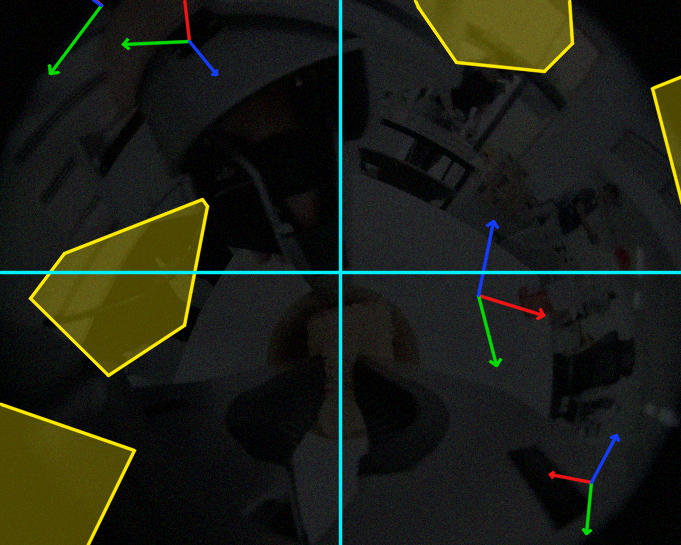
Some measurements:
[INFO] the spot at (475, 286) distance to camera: 22.3 centimetres
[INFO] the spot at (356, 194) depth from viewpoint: 25.6 centimetres
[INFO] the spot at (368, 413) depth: 8.1 centimetres
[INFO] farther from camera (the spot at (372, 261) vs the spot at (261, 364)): The spot at (372, 261)
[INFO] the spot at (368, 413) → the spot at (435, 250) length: 24.0 centimetres
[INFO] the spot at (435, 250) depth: 23.6 centimetres
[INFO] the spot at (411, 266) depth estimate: 21.4 centimetres
